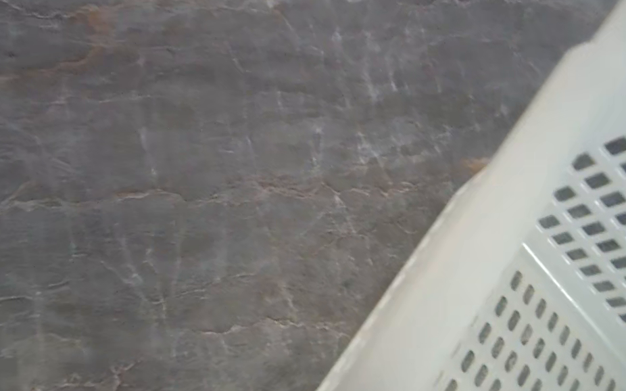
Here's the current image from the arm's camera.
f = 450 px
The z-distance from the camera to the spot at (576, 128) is 11.2 cm.
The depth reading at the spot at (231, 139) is 19.9 cm.
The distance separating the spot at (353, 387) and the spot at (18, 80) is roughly 16.5 cm.
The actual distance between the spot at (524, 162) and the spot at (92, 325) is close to 15.0 cm.
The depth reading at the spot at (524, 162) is 10.6 cm.
